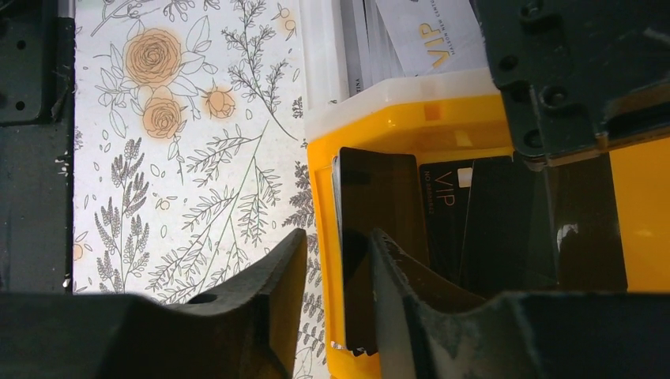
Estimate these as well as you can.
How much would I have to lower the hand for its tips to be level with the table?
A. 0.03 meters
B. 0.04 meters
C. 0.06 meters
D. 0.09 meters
C
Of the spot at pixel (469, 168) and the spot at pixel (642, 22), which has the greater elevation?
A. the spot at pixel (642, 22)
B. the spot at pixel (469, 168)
A
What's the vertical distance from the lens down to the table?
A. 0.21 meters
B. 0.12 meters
A
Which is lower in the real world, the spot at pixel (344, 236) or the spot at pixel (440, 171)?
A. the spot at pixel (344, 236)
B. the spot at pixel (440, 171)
B
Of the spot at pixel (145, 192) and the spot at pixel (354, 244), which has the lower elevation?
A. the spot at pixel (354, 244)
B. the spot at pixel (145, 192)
B
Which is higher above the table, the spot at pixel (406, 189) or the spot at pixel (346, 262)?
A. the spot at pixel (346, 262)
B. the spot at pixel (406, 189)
A
